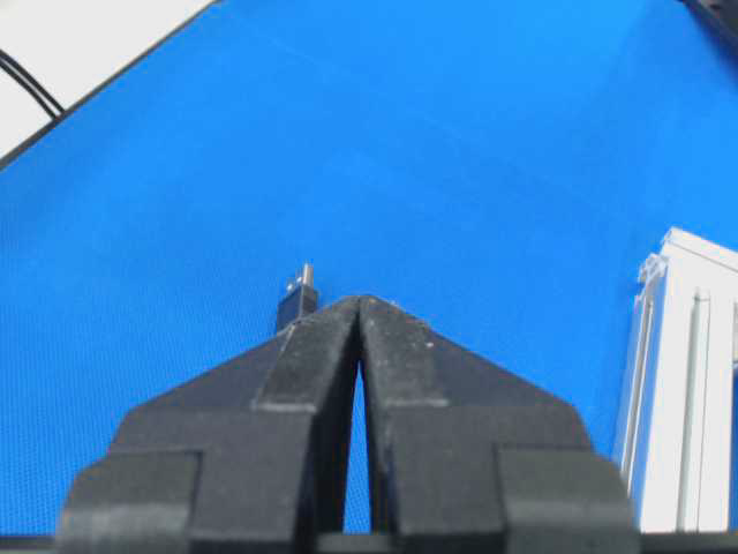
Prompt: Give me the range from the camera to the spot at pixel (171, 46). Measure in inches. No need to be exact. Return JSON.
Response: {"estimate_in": 15}

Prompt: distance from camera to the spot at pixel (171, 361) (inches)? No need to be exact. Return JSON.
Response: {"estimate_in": 10}

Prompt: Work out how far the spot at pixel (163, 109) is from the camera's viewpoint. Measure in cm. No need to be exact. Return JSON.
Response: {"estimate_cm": 34}

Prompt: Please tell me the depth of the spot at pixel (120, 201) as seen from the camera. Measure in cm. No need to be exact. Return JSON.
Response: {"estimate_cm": 30}

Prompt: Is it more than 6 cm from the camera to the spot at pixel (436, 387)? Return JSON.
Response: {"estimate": true}

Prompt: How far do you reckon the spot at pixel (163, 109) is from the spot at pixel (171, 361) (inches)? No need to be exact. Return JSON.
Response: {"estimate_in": 5}

